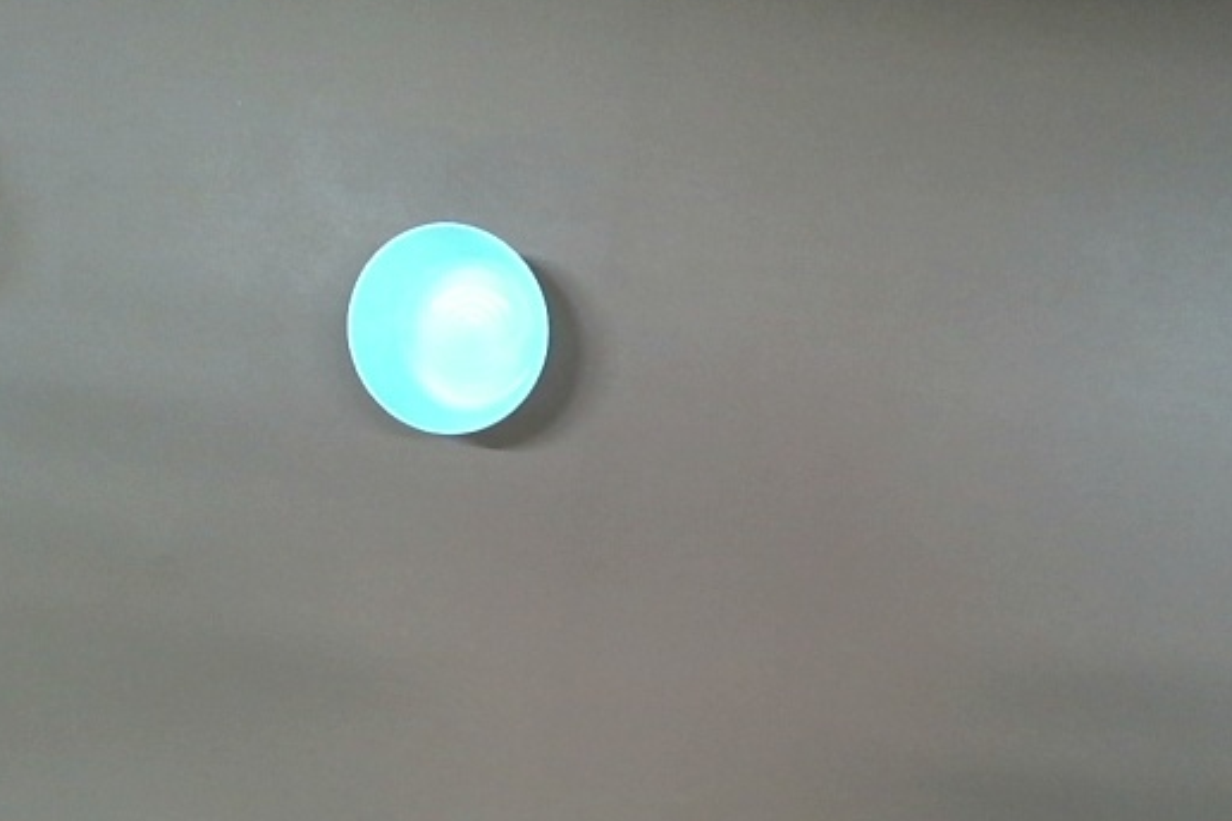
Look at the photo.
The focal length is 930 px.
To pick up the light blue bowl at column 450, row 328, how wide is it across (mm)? 119mm
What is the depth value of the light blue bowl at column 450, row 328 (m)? 0.571m
